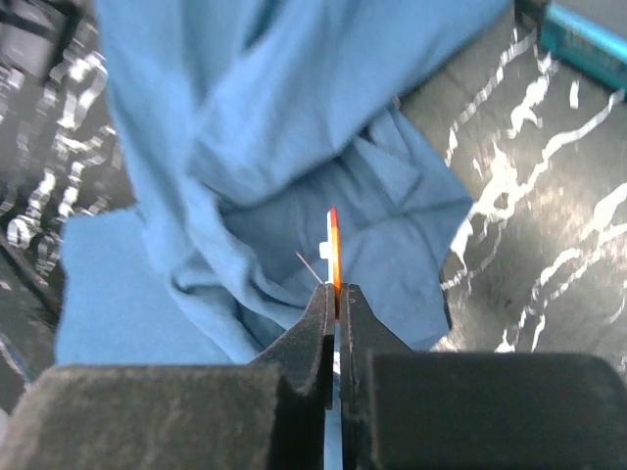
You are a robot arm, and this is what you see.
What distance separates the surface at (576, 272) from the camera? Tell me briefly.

About 22.2 cm.

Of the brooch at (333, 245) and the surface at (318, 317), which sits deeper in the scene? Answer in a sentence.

I think the brooch at (333, 245).

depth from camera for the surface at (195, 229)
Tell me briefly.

Around 18.4 cm.

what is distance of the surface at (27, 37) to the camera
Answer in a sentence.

The surface at (27, 37) sits about 41.3 cm away.

